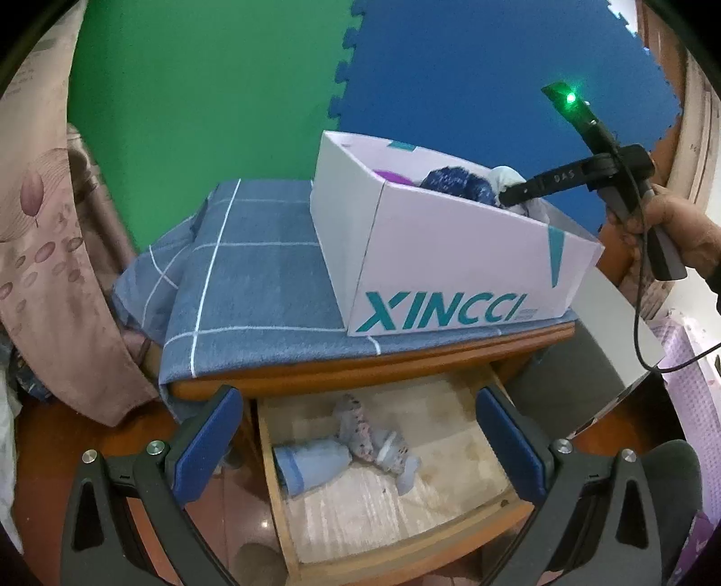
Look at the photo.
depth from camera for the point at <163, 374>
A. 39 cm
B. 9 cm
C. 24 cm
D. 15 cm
D

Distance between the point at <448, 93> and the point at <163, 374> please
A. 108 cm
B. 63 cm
B

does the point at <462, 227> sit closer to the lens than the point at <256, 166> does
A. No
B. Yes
B

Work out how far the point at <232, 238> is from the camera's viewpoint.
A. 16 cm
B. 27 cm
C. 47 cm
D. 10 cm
B

